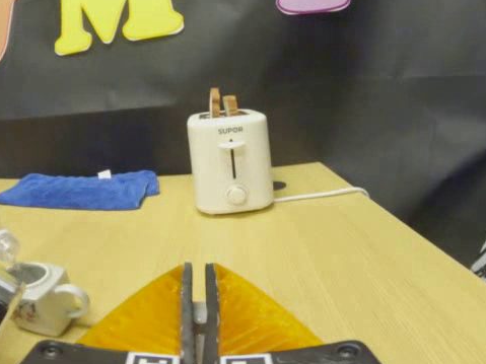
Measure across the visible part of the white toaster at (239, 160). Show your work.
Physical size: about 12.4 cm
Opposite edges: (191, 165), (270, 157)
Size in the image = sqrt((270 - 191)^2 + (165 - 157)^2) = 79 px
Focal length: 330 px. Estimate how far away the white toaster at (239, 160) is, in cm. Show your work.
Distance from the camera = focal length * physical size / size in the image = 330 * 12.4 / 79 = 51.8 cm
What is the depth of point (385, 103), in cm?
65.2
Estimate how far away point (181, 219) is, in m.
0.514
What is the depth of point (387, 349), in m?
0.165
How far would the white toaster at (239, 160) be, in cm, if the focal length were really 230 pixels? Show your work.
Distance from the camera = focal length * physical size / size in the image = 230 * 12.4 / 79 = 36.1 cm
